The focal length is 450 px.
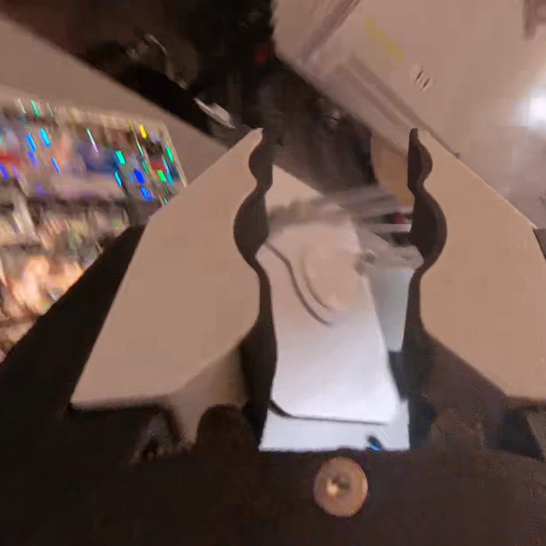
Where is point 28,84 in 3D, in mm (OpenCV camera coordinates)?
(-142, -116, 277)

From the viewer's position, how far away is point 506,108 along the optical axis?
0.197 metres

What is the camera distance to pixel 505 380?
6.5cm

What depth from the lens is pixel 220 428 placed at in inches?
2.60

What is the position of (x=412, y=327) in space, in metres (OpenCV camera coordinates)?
(0.024, 0.008, 0.077)

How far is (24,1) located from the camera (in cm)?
126.6

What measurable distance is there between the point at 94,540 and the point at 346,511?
0.026 m

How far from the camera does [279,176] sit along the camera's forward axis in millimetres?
431

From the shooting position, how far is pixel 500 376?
0.216 feet

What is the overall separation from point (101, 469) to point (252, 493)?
0.020 meters

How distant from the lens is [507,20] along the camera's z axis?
0.166 m

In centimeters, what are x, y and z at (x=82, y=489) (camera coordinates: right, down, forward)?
(-2.1, 2.3, 6.4)

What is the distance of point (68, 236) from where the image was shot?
0.259 m

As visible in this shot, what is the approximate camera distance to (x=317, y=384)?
13.85 inches
